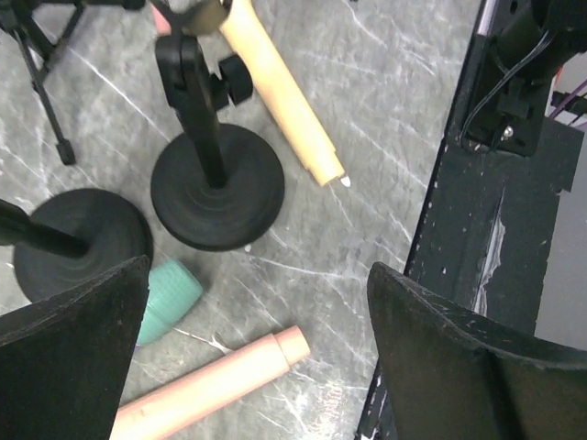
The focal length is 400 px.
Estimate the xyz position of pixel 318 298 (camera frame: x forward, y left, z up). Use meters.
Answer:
(0.335, -0.021, -0.066)

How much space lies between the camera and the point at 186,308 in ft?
0.96

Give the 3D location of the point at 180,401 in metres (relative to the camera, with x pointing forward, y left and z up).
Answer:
(0.275, 0.081, -0.129)

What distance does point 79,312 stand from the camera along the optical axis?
9.3 cm

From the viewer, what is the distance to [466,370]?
0.07m

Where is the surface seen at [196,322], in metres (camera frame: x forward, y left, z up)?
(0.321, 0.080, -0.084)

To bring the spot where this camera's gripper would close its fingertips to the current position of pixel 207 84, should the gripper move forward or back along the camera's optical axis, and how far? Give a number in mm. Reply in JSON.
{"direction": "forward", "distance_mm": 44}

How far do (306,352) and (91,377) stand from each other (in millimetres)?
220

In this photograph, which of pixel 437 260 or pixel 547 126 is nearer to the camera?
pixel 437 260

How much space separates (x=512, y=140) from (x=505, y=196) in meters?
0.05

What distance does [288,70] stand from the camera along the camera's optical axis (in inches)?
13.92

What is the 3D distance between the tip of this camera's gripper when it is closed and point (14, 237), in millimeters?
159

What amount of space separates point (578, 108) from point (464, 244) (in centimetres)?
18.7

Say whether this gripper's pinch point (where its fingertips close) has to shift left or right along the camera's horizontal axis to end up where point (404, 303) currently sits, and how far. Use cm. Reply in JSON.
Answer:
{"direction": "right", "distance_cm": 4.4}

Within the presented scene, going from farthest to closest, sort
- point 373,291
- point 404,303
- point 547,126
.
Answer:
1. point 547,126
2. point 373,291
3. point 404,303

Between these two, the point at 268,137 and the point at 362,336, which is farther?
the point at 268,137

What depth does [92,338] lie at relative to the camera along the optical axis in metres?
0.10

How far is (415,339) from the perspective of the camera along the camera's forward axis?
0.330 ft

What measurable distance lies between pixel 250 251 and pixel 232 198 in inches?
1.89

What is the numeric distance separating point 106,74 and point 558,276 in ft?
1.47

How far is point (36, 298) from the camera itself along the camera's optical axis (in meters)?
0.30

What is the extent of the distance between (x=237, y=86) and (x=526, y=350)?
0.615 ft

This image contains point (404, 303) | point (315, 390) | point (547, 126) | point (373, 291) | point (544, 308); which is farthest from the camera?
point (547, 126)

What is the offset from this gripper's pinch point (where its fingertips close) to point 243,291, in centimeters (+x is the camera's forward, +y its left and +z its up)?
(18.1, 2.8, -4.2)

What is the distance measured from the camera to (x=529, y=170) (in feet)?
1.24

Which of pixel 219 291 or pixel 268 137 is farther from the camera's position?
pixel 268 137

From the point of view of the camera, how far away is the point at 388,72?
1.288 feet
